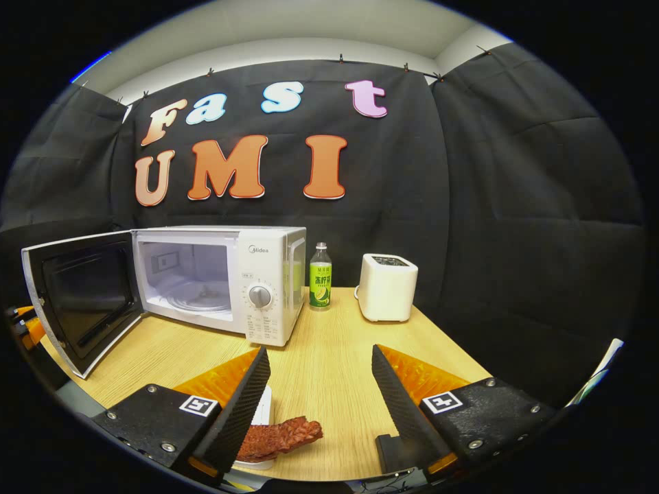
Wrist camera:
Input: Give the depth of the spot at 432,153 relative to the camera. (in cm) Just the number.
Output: 77.4
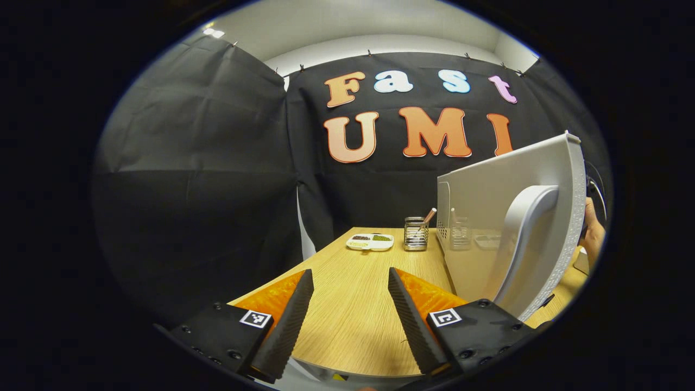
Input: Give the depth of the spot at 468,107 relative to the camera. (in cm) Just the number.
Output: 66.5
